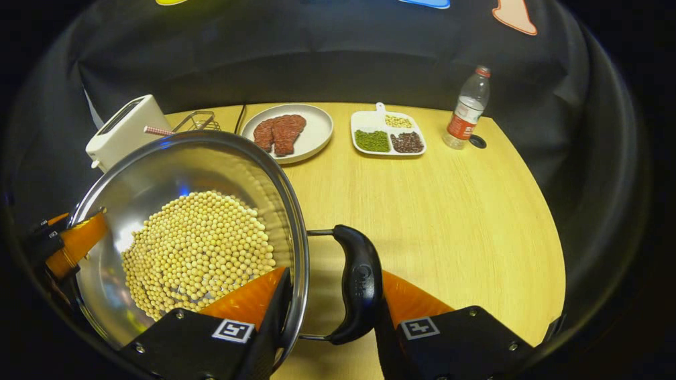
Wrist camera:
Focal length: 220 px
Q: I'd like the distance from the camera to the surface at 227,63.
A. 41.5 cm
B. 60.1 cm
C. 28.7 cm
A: A
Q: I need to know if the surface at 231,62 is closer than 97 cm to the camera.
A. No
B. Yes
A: B
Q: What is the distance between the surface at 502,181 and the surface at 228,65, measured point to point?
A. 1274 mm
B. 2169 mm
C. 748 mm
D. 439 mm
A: C
